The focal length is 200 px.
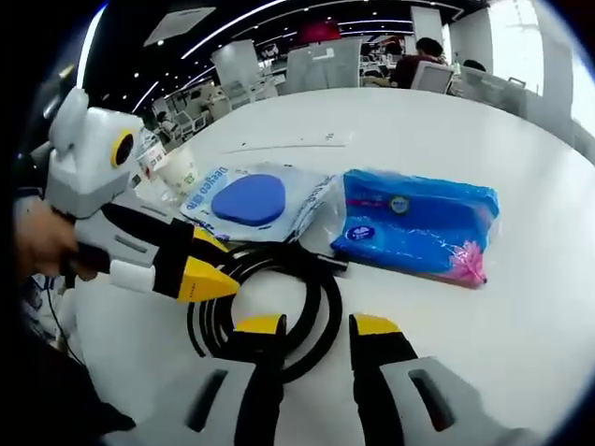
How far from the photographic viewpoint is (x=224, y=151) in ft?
1.419

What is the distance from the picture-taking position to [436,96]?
0.506 m

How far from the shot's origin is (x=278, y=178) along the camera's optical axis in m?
0.256

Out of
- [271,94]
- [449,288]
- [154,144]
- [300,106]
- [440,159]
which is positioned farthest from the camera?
[271,94]

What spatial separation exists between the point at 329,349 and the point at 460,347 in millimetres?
98

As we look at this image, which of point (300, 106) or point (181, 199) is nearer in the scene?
point (181, 199)

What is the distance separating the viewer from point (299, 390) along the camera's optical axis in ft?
0.319

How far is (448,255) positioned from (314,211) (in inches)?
4.96

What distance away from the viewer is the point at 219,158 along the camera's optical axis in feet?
1.358

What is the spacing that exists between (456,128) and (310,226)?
40.6 centimetres

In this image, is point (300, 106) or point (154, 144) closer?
point (154, 144)

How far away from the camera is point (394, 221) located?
0.499 feet

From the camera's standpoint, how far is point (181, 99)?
3896 millimetres

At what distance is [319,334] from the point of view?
0.401 ft

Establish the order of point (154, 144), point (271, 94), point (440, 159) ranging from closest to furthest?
point (440, 159) → point (154, 144) → point (271, 94)

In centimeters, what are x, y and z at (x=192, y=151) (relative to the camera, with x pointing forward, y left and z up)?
(55.9, 35.3, 23.6)

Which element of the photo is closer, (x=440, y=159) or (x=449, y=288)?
(x=449, y=288)

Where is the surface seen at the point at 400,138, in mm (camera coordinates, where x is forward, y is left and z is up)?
(286, -177, 148)

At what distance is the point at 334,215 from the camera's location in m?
0.197

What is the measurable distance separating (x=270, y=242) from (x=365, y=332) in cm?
11.8

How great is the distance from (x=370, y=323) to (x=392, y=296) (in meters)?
0.053

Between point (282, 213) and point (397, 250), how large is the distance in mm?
122

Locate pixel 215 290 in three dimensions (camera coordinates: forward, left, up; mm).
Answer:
(129, 60, -48)
